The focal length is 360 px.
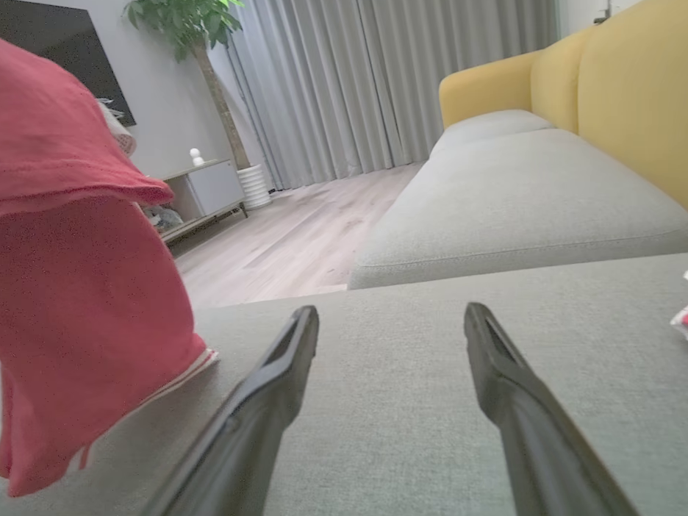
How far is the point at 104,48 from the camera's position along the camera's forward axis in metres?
2.513

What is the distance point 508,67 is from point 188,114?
2486 millimetres

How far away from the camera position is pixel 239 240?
248.4 centimetres

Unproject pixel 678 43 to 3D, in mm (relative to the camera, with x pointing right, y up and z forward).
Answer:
(567, 370, 563)

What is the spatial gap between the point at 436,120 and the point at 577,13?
1347mm

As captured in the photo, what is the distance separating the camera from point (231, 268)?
6.448 ft

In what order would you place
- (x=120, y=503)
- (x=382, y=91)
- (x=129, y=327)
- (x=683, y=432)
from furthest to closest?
(x=382, y=91), (x=129, y=327), (x=120, y=503), (x=683, y=432)

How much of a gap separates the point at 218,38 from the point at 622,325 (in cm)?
338.8

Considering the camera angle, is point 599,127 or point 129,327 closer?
point 129,327

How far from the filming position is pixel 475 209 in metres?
0.631

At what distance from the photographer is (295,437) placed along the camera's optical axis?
234 mm

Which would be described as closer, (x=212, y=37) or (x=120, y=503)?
(x=120, y=503)

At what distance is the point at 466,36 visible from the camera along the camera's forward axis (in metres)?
3.019

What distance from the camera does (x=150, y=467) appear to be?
0.830ft

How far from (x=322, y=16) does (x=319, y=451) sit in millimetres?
3838

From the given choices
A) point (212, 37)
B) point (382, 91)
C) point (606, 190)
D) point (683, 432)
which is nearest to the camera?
point (683, 432)

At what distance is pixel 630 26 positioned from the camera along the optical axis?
2.634ft

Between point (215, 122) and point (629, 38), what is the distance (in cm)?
331.2

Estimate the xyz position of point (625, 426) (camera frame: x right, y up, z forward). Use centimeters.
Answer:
(14.9, -8.9, 16.8)

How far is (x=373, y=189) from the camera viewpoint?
2853 millimetres

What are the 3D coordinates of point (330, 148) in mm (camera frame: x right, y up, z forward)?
(-125, 1093, 3766)

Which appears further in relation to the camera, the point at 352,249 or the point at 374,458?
the point at 352,249

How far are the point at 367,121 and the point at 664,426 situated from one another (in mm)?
3655
